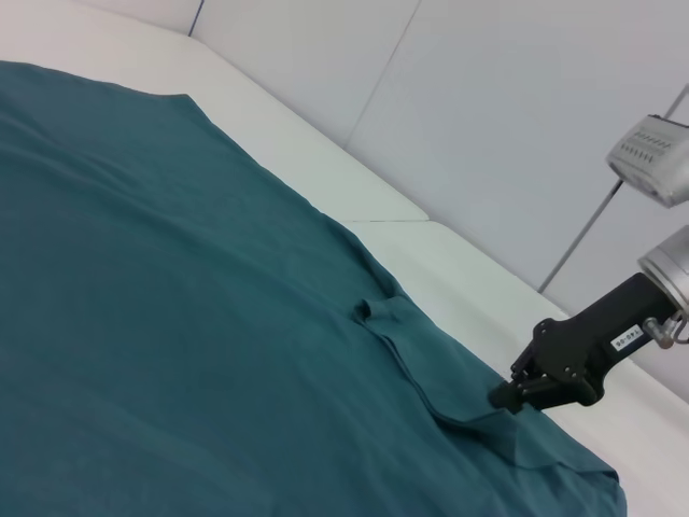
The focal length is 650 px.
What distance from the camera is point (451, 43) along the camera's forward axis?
92.5 centimetres

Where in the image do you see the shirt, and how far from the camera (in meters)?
(162, 322), 0.409 meters

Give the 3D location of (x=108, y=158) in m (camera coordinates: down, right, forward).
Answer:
(-0.090, -0.200, 0.576)

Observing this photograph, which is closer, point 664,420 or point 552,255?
point 664,420

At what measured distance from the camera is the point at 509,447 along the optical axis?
0.47 m

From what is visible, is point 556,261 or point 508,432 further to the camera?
point 556,261

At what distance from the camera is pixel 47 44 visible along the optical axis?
76.7 centimetres

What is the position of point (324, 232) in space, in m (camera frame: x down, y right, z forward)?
(-0.031, -0.013, 0.681)

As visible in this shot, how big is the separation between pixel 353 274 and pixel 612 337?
9.57 inches

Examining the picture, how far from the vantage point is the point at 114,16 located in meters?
1.03

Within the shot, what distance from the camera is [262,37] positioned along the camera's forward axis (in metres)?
1.11

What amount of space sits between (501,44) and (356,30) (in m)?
0.23

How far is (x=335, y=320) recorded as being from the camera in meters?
0.52

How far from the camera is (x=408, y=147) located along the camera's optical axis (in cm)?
97.5

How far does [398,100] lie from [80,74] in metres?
0.45

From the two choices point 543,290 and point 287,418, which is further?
point 543,290

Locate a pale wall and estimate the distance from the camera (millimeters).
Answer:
[486,107], 903 millimeters

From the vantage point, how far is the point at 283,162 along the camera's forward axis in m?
0.82

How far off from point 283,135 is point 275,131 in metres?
0.02
